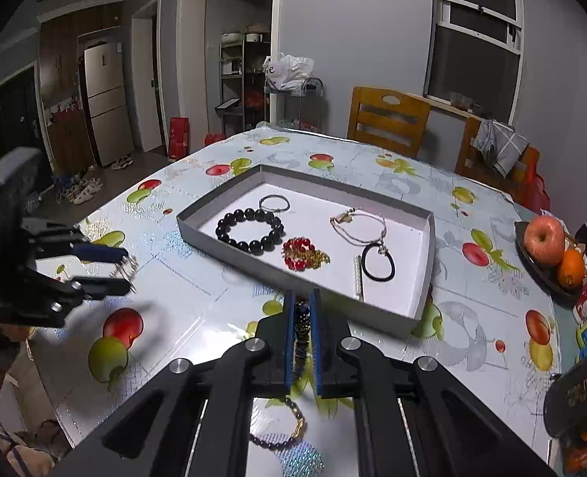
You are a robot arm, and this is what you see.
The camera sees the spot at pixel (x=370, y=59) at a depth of 100.4 cm.
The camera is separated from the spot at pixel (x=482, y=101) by 85.6 cm.
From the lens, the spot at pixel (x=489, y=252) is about 29.8 cm away.
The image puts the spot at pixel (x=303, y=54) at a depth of 116.8 cm.
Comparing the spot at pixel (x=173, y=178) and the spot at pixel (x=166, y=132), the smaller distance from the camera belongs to the spot at pixel (x=173, y=178).
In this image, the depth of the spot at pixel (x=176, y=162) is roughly 51.1 cm.
